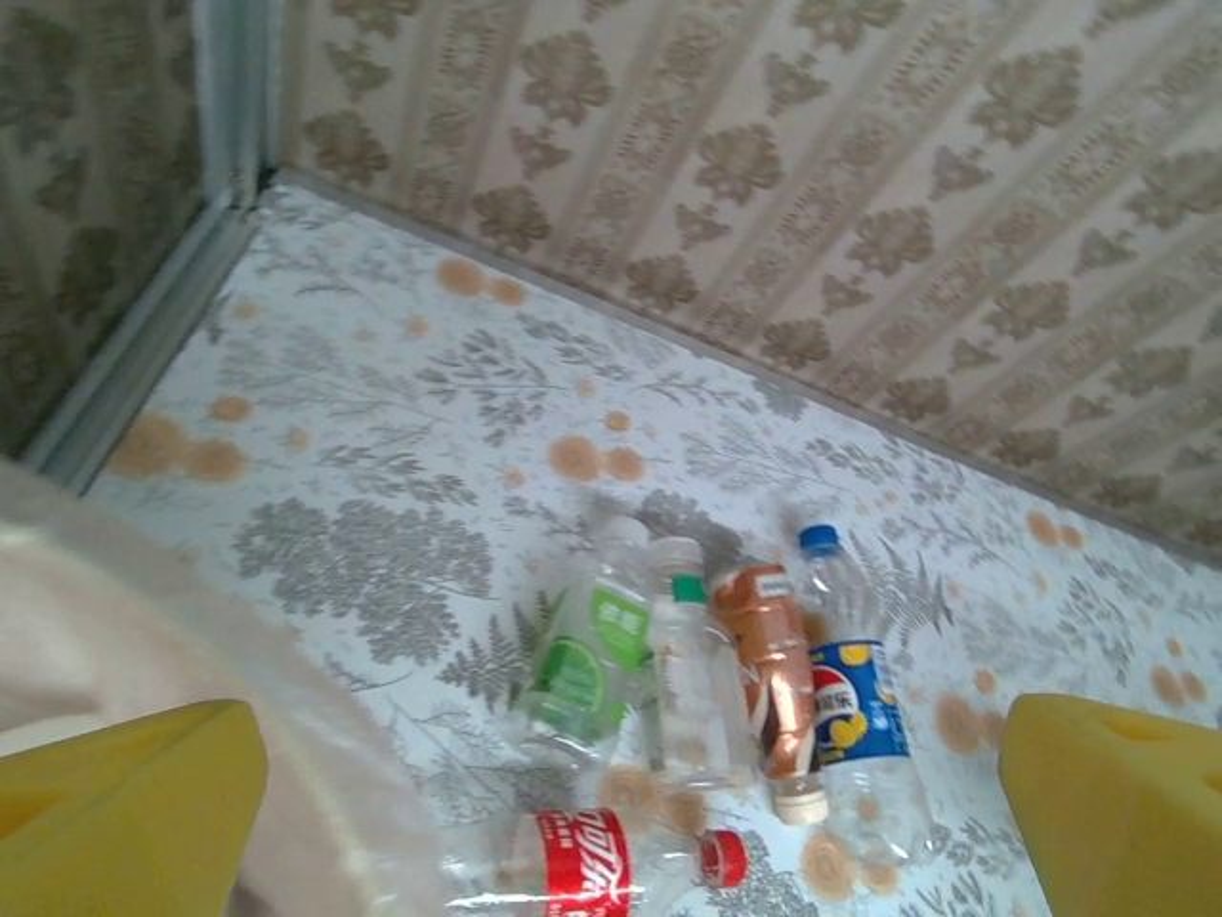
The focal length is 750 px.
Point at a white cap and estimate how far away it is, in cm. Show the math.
Pixel: (669, 553)
Endpoints: (650, 552), (701, 552)
Apparent size = 701 - 650 = 51 px
True size ≈ 3.6 cm
Distance = focal length × true size / apparent size = 750 × 3.6 / 51 = 52.9 cm
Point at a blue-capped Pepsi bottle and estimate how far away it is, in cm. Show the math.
Pixel: (881, 816)
Endpoints: (808, 528), (890, 862)
Apparent size = √((890 - 808)² + (862 - 528)²) = 344 px
True size ≈ 23.6 cm
Distance = focal length × true size / apparent size = 750 × 23.6 / 344 = 51.5 cm
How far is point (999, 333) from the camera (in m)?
0.65
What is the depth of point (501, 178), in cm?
60.0
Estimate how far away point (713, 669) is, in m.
0.46
